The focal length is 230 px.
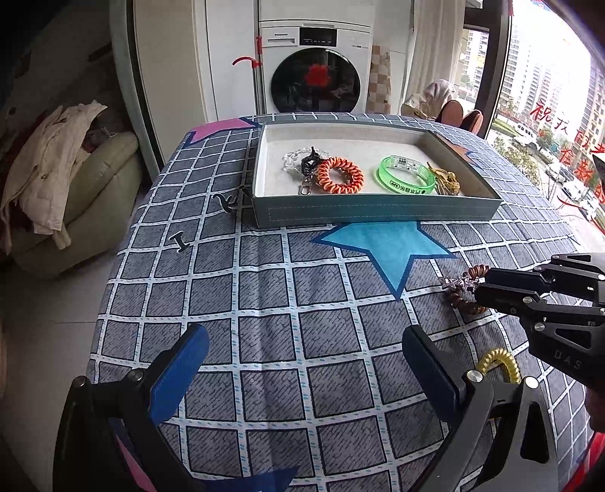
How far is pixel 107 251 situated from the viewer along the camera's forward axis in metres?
0.895

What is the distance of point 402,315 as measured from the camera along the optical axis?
0.160m

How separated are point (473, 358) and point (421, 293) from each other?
71mm

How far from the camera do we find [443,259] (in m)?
0.193

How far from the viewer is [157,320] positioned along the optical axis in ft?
0.514

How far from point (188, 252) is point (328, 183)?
156 mm

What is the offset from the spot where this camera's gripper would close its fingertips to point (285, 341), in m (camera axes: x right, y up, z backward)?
(-0.013, -0.020, -0.017)

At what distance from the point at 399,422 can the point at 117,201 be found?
1.030 metres

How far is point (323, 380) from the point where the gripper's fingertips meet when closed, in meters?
0.043

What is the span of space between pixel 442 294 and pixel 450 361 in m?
0.113

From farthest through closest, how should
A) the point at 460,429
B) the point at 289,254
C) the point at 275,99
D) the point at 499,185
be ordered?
the point at 275,99 > the point at 499,185 > the point at 289,254 > the point at 460,429

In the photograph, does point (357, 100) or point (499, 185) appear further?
point (357, 100)

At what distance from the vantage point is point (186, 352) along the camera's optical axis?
85mm

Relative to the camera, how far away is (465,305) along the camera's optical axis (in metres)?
0.155

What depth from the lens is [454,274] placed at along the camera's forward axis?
182mm

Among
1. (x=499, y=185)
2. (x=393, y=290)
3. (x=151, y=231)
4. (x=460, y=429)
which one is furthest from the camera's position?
(x=499, y=185)

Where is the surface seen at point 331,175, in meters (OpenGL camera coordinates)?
(0.032, 0.099, -0.266)

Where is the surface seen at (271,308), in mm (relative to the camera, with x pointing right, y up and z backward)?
(-24, -36, -164)

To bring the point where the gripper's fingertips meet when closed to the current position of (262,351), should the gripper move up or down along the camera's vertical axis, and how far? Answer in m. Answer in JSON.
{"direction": "down", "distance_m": 0.026}

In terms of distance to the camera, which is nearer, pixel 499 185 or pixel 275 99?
pixel 499 185

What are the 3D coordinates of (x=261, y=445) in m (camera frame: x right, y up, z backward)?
(-0.026, -0.111, -0.105)

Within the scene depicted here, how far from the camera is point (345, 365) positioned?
0.140 meters

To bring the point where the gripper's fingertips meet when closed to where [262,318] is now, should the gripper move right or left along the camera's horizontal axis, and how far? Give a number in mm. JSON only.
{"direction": "left", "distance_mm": 30}

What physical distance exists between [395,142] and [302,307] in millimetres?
343

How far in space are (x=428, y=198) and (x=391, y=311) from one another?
11.7 centimetres

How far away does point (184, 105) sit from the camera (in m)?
0.740
